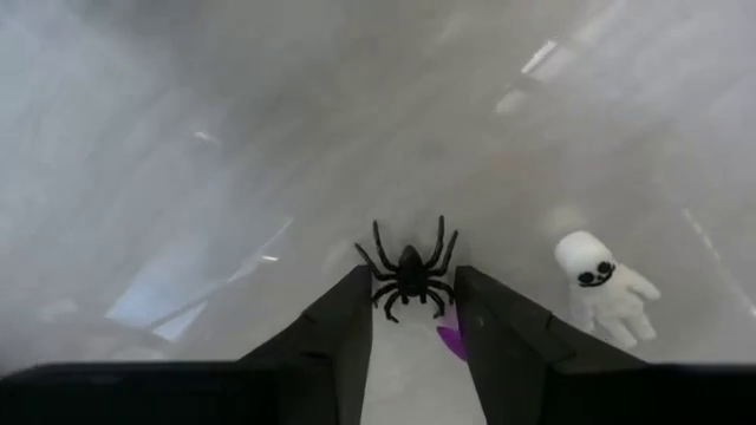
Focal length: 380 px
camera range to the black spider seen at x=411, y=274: 10.2cm.
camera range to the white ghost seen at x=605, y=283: 9.3cm.
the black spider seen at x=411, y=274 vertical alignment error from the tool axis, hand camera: Up: 0.6cm.
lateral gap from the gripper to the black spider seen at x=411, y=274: Left: 0.2cm.
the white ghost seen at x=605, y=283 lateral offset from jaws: Right: 4.5cm.
